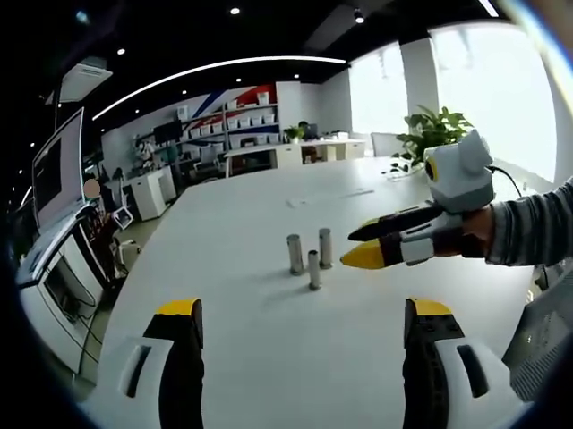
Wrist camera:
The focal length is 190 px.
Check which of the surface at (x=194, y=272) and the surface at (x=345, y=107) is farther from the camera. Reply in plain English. I think the surface at (x=345, y=107).
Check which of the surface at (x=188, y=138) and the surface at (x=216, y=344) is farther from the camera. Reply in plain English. I think the surface at (x=188, y=138).
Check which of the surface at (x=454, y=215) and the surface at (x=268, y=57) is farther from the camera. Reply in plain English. I think the surface at (x=268, y=57).
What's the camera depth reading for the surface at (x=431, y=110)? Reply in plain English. It's 1.81m away.
